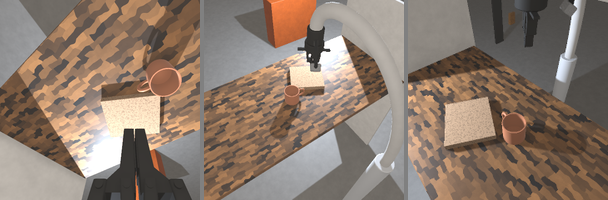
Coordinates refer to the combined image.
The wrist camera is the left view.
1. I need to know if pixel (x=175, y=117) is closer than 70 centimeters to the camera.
yes
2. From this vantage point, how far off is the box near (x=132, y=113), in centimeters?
43.6 centimeters
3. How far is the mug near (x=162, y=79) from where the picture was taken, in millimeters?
369 millimeters
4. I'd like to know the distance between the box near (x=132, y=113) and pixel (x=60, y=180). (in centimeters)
52.7 centimeters
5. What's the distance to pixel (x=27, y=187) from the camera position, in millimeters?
588 millimeters
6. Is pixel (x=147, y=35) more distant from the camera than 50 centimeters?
no
